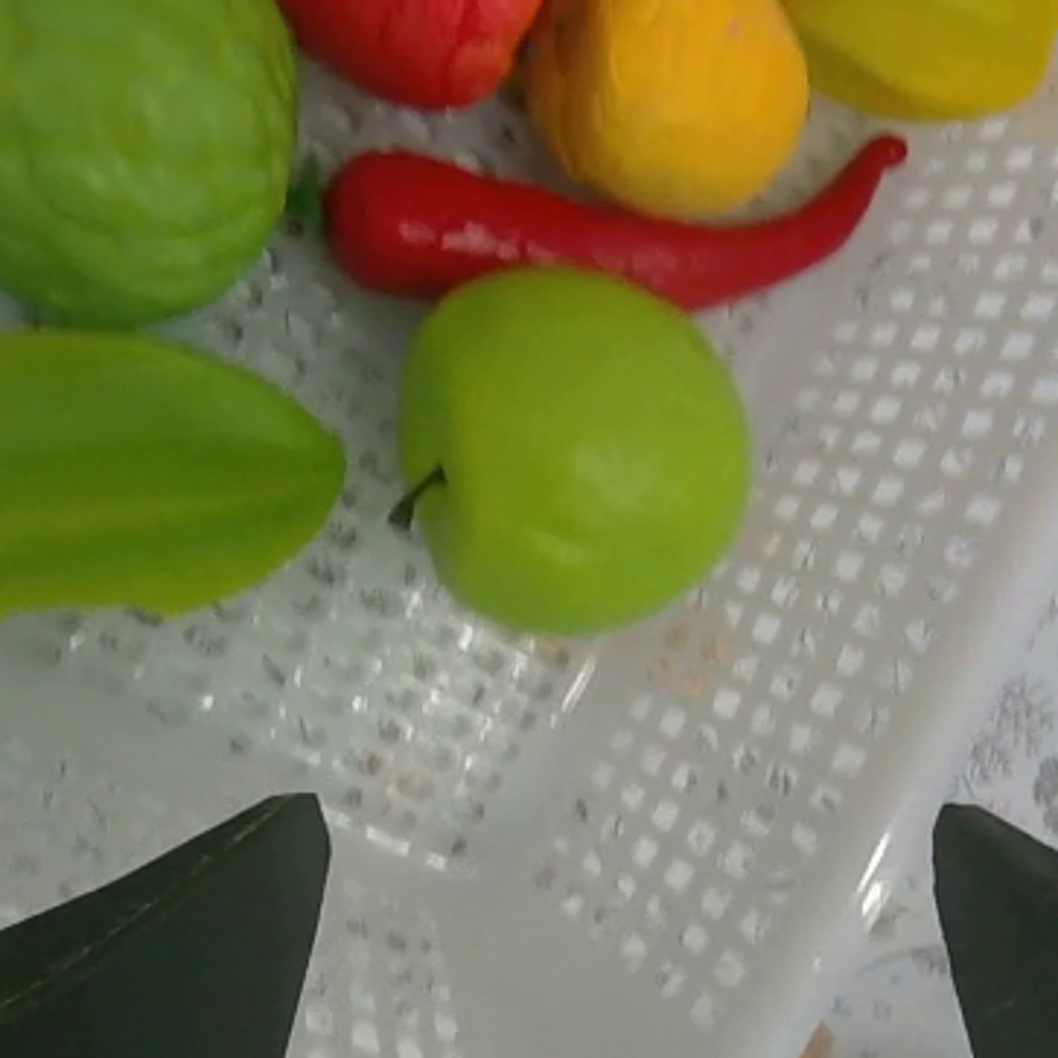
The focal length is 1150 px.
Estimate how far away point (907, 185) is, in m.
0.31
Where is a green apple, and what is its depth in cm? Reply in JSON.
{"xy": [572, 412], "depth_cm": 22.4}
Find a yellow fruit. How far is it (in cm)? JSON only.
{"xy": [668, 85], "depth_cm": 23.8}
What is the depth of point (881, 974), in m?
0.38
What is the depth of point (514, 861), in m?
0.32
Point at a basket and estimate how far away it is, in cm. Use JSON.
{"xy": [622, 849], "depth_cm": 28.3}
